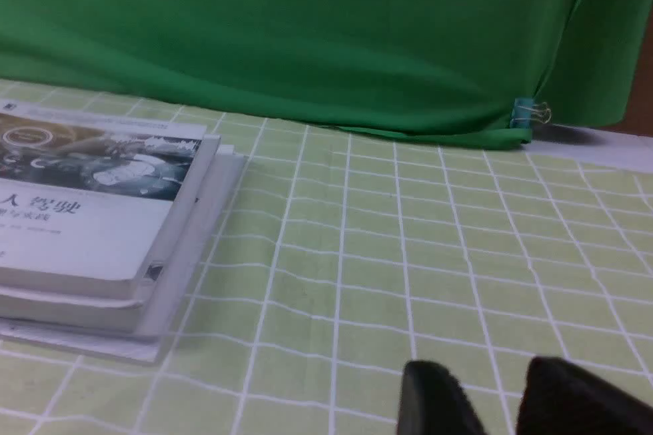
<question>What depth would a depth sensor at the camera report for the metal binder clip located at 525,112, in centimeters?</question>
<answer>It's about 61.7 cm away.</answer>
